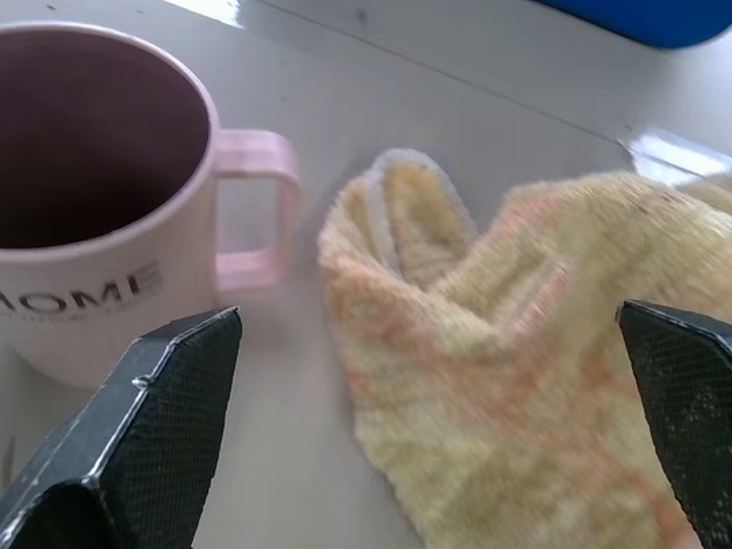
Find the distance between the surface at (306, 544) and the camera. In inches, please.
7.1 inches.
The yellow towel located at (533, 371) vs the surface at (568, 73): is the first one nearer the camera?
Yes.
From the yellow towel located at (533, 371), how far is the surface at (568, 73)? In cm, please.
24.8 centimetres.
